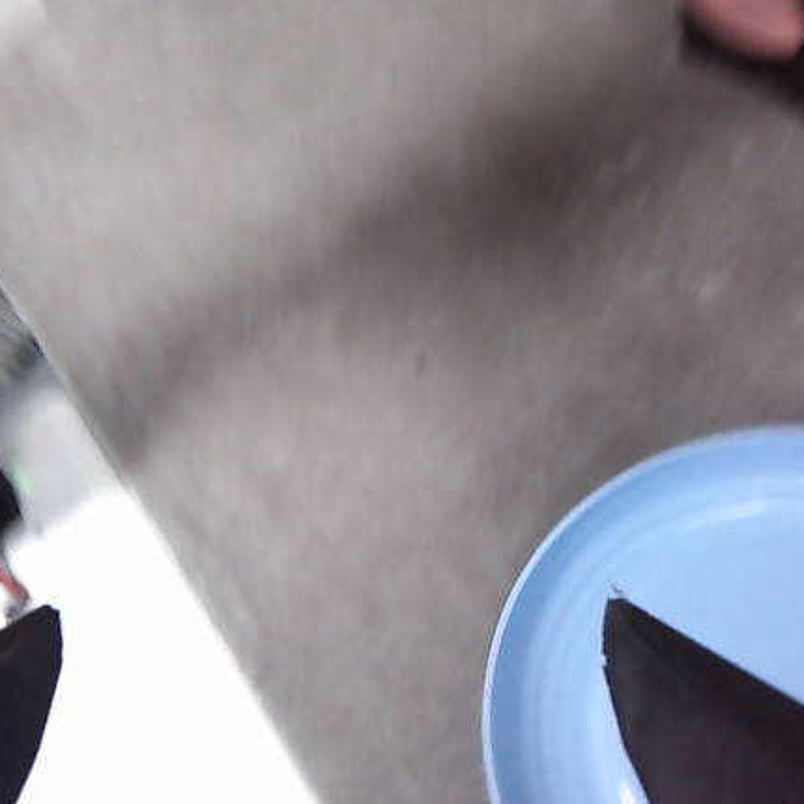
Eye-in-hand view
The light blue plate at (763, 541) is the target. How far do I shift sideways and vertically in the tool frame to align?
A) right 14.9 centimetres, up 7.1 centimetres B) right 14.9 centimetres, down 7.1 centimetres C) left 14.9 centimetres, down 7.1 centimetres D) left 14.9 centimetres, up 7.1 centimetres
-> B)
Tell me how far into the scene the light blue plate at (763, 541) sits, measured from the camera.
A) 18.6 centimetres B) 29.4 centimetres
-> B)
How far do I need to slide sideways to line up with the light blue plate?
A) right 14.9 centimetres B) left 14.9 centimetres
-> A)
